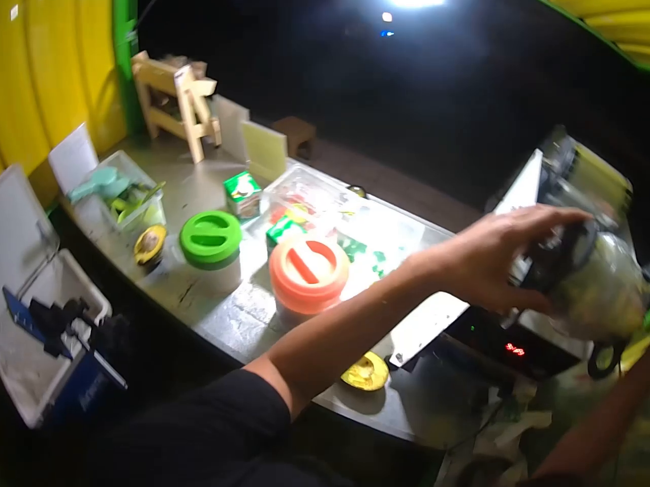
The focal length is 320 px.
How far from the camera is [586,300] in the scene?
228 mm

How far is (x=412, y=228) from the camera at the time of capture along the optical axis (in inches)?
30.00

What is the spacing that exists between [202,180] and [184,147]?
0.172 metres

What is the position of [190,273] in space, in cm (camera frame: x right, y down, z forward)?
(-34.0, 7.8, 73.5)

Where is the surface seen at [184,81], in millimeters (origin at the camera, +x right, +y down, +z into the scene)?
(-391, -405, 685)

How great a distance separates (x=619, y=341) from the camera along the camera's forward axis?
218 millimetres

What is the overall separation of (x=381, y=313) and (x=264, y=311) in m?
0.442

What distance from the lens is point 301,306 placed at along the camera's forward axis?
0.509 meters

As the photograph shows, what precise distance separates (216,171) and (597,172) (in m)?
0.990

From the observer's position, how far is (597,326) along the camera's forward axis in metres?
0.227

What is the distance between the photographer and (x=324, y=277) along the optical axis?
1.694 feet

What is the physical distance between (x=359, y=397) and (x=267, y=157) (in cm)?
65.8

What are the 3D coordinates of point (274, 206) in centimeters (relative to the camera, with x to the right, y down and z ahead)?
(-13.2, -9.5, 81.3)

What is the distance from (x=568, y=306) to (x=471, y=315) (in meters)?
0.153

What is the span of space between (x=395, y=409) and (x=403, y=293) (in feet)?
1.406

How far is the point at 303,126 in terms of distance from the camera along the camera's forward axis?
2.313m

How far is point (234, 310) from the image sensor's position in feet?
2.232

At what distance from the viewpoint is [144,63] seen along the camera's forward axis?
0.725 m
